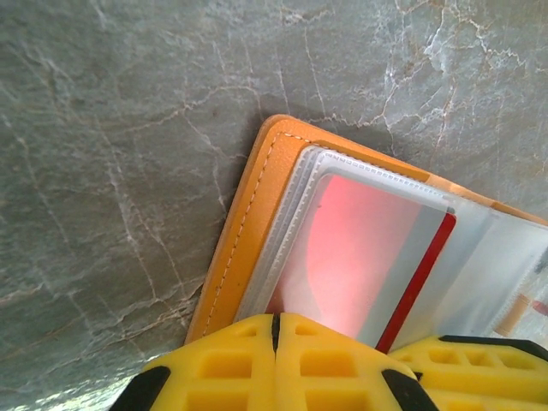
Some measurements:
[request] In the left-right direction, how far is the orange cover at x=284, y=136 from the fingers in meters? Tell me briefly.
[reply] Approximately 0.002 m to the right.
[request] How far up or down in the gripper frame must the TCP shift to be aligned with the orange cover at x=284, y=136 in meters? Tell me briefly.
[reply] About 0.053 m up.
[request] Along the approach axis only, how far from the fingertips to the orange cover at x=284, y=136 in meters? Tell me briefly.
[reply] About 0.007 m.
